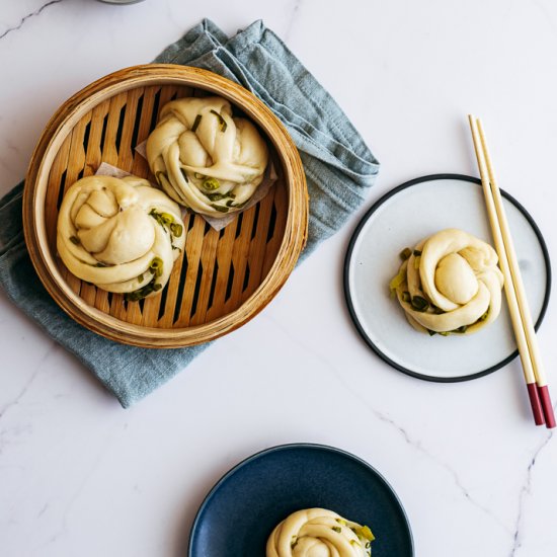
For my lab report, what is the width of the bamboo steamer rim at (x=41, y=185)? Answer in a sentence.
I'd say 196 mm.
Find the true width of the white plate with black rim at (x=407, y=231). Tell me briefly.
157 mm wide.
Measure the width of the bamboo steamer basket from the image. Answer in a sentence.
It's about 201 mm across.
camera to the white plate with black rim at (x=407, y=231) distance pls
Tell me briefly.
741 mm or so.
